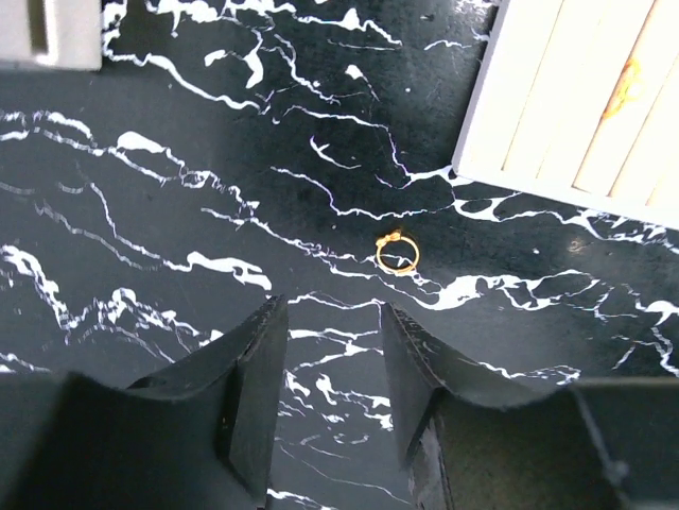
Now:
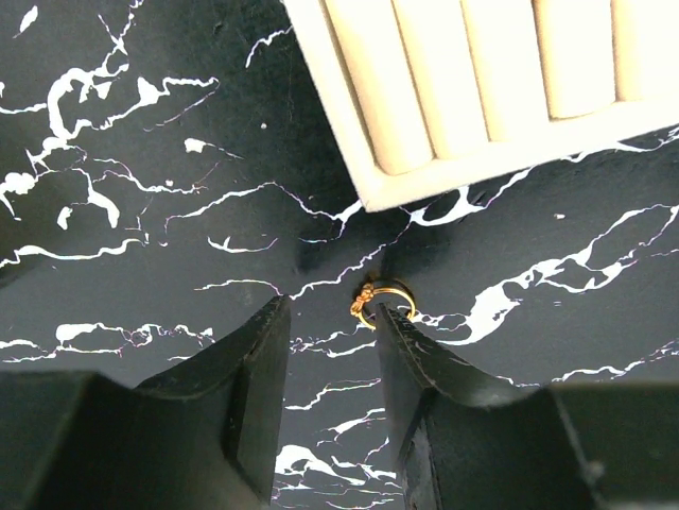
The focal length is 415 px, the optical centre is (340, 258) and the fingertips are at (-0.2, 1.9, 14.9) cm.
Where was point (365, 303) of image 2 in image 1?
[389, 241]
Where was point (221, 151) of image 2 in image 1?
[368, 87]
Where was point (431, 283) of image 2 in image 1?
[436, 252]
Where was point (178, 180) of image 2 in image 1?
[324, 86]
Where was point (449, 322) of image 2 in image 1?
[429, 287]
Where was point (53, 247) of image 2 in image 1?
[184, 71]
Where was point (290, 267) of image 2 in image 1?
[353, 190]
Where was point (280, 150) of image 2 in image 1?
[407, 111]
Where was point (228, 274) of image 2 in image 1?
[305, 170]
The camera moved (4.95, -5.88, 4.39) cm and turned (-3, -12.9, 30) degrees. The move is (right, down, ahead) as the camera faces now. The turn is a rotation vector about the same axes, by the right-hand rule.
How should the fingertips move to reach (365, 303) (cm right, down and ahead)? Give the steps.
Same point in image 1: (389, 241)
Lens distortion: small
Corrected for the turn = (389, 241) rotated by (3, 12.9, -30) degrees = (462, 170)
Shift in y = 170 − 303 = -133 px
Pixels from centre = 170 − 258 = -88 px
Depth = (focal length × move down − pixels from centre × move ahead) ÷ shift = (415 × (-5.88) − (-88) × 4.39) ÷ (-133) = (-2440.2 − (-386.32)) ÷ (-133) = -2053.88 ÷ (-133) = 15.4 cm
Right of the camera = (x − centre x) × depth ÷ focal length = (365 − 340) × 15.4 ÷ 415 = 0.9 cm
Down from the camera = (y − centre y) × depth ÷ focal length = (303 − 258) × 15.4 ÷ 415 = 1.7 cm
Offset = (right, down, depth) − fingertips = (0.9, 1.7, 15.4) − (-0.2, 1.9, 14.9) = (1.1, -0.2, 0.5) cm
Between the fingers? maybe
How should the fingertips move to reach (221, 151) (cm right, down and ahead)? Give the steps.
Same point in image 1: (368, 87)
Lens distortion: small
Corrected for the turn = (368, 87) rotated by (3, 12.9, -30) degrees = (362, 44)
Shift in x = 362 − 221 = 141 px
Pixels from centre = 362 − 340 = 22 px
Depth = (focal length × move right − pixels from centre × move ahead) ÷ shift = (415 × 4.95 − 22 × 4.39) ÷ 141 = (2054.25 − 96.58) ÷ 141 = 1957.67 ÷ 141 = 13.9 cm
Right of the camera = (x − centre x) × depth ÷ focal length = (221 − 340) × 13.9 ÷ 415 = -4.0 cm
Down from the camera = (y − centre y) × depth ÷ focal length = (151 − 258) × 13.9 ÷ 415 = -3.6 cm
Offset = (right, down, depth) − fingertips = (-4.0, -3.6, 13.9) − (-0.2, 1.9, 14.9) = (-3.8, -5.5, -1.0) cm
Between the fingers? no
